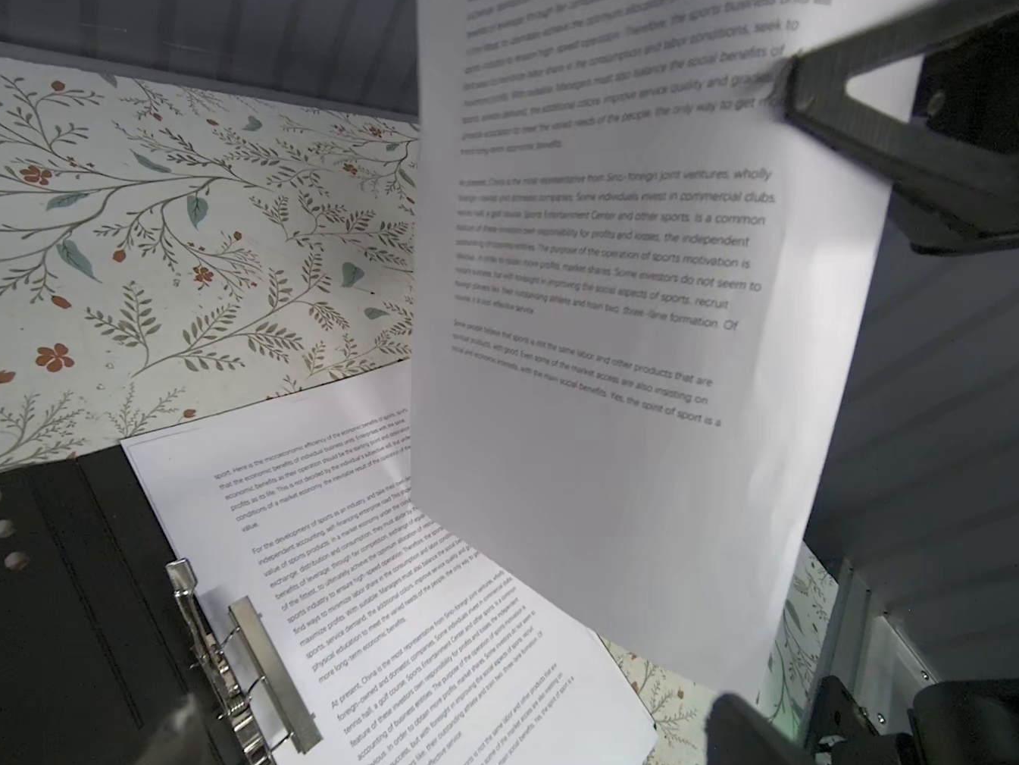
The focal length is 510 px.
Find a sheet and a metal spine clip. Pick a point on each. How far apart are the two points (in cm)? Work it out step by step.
Sheet: pixel (648, 242), depth: about 18.1 cm
Metal spine clip: pixel (208, 653), depth: about 22.9 cm
Offset across the image: about 23.7 cm
Depth offset = 22.9 - 18.1 = 4.8 cm
Distance = sqrt(offset across the image^2 + depth offset^2) = sqrt(23.7^2 + 4.8^2) = 24.2 cm
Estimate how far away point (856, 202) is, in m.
0.160
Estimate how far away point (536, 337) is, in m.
0.214
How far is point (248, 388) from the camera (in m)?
0.320
